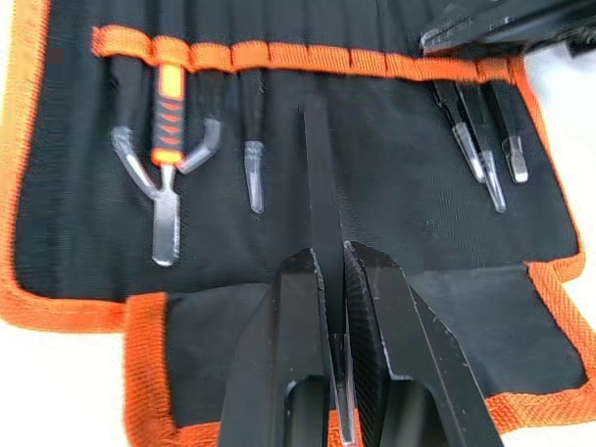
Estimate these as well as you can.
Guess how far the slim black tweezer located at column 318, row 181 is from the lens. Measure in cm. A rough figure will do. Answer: That's 11 cm.
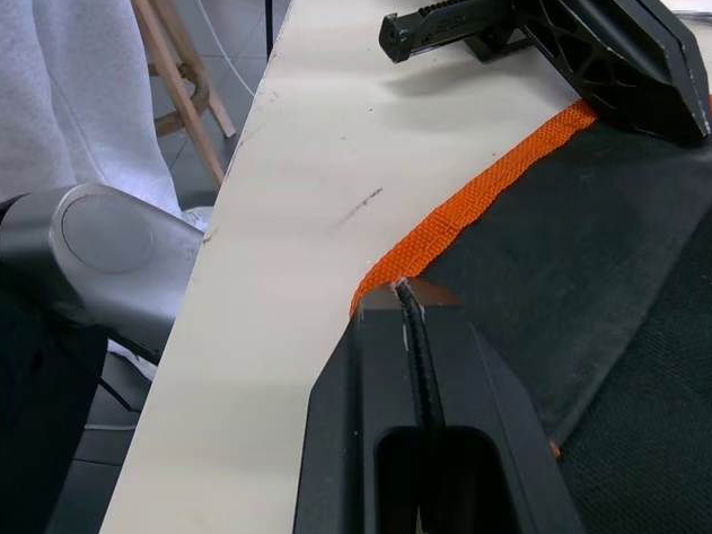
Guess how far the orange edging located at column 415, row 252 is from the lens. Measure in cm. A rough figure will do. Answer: That's 11 cm.
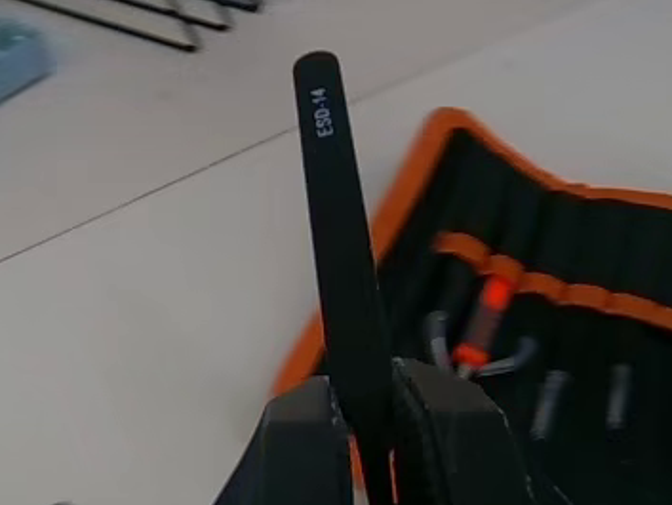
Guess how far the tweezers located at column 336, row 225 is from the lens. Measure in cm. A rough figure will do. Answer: That's 11 cm.
